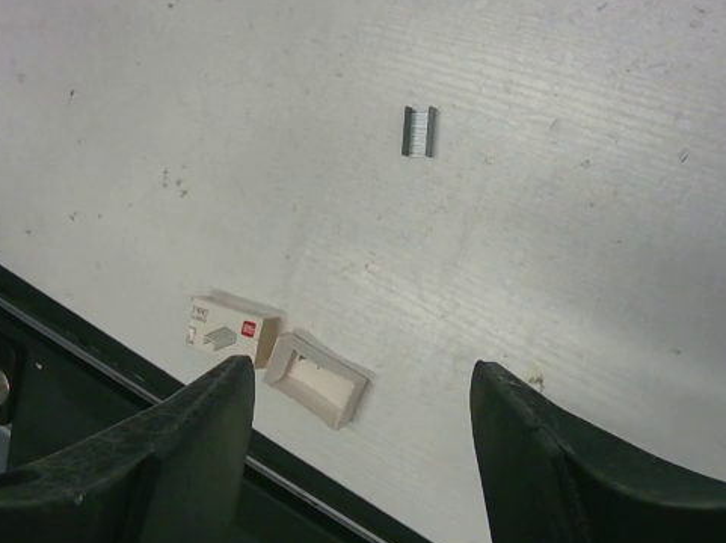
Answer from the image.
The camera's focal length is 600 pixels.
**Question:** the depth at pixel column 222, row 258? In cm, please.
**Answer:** 35.2 centimeters.

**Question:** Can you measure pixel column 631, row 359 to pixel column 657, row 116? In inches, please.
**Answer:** Approximately 4.1 inches.

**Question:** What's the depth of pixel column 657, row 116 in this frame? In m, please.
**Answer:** Approximately 0.243 meters.

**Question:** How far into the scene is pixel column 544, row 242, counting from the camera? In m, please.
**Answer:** 0.268 meters from the camera.

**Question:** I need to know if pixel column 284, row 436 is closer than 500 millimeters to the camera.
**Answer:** yes

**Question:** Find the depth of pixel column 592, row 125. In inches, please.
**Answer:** Around 10.0 inches.

